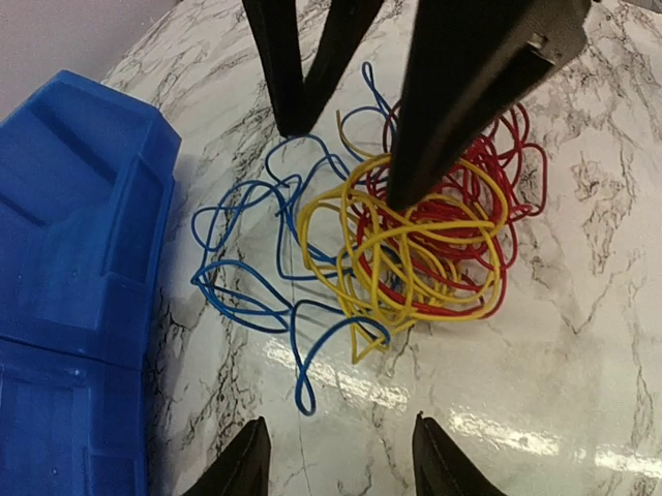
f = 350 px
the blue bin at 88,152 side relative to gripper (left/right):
left
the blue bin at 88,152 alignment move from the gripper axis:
6.8 in left; 2.8 in up
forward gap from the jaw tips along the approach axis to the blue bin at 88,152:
5.6 in
